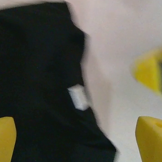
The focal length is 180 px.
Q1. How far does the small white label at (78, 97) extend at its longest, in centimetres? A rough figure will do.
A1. 3 cm

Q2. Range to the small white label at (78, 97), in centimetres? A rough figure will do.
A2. 22 cm

